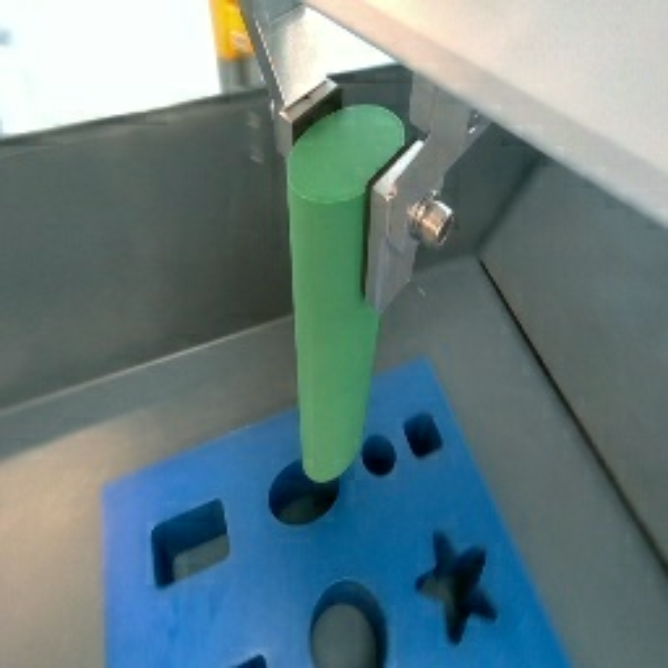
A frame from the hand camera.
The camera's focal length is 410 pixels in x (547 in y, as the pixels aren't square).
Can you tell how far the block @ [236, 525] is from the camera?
24.0 cm
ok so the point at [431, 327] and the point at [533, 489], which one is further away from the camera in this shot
the point at [431, 327]
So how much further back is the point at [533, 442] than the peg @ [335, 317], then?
19.3 cm
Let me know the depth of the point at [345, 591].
24.2 cm
